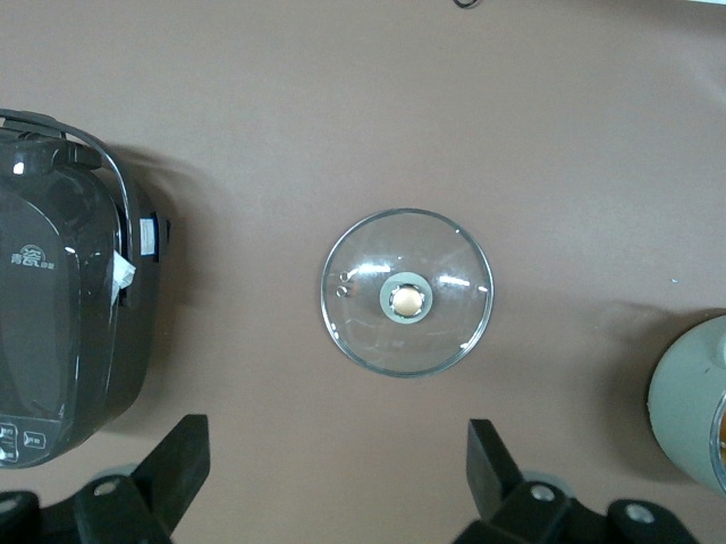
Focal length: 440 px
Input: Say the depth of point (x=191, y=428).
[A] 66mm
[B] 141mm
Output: [B] 141mm
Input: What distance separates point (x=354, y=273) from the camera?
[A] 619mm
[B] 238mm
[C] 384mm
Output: [A] 619mm
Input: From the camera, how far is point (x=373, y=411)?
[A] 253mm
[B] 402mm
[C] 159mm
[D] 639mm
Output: [D] 639mm
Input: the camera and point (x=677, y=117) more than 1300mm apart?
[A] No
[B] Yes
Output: [A] No
